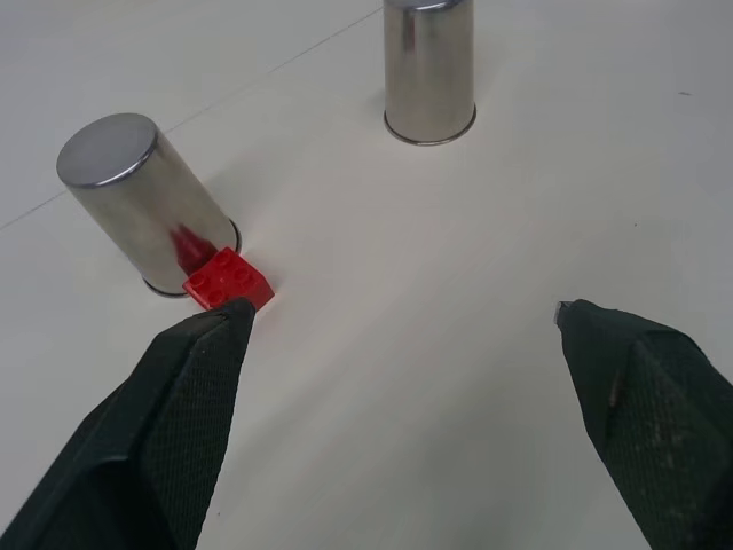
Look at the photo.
**depth check: point column 188, row 344 vs point column 354, row 313, which is farther
Tell me briefly.**
Point column 354, row 313, I'd say.

**What distance is the block located at column 230, row 282 from the camera at? Tell me briefly.**
It's 8.5 in away.

**Quick one: point column 151, row 141 nearer the lens than point column 180, row 533? True or false?**
false

**What distance is point column 243, row 217 from the camera at? Tell me briefly.**
Close to 10.3 in.

**Need the closer of point column 265, row 222 and point column 423, row 279 to the camera. Tell me briefly.**
Point column 423, row 279 is closer to the camera.

